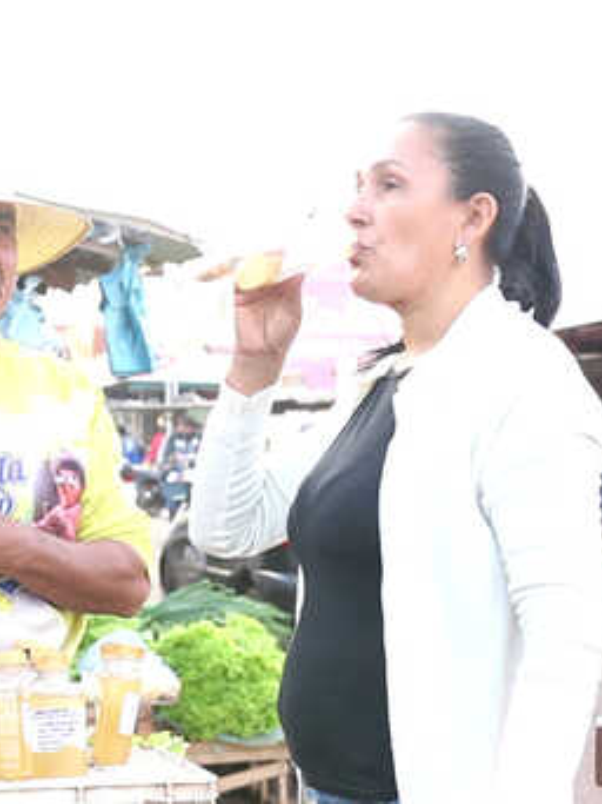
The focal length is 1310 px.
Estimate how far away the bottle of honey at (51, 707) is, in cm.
196.6
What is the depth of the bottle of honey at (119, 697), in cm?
210.2
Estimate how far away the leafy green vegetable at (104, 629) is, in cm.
525.0
